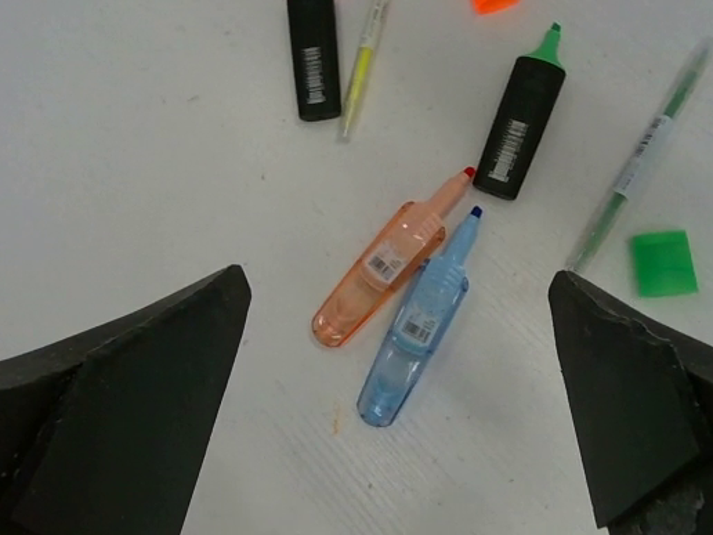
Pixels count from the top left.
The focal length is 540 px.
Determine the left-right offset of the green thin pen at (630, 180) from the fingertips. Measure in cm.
11.2 cm right.
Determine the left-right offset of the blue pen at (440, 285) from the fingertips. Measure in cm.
1.5 cm right.
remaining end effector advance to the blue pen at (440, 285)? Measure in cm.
Around 6.2 cm.
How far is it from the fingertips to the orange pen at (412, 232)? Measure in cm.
Around 12.3 cm.
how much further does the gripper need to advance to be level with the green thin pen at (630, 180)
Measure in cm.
Around 10.9 cm.
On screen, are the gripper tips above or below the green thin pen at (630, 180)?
Below.
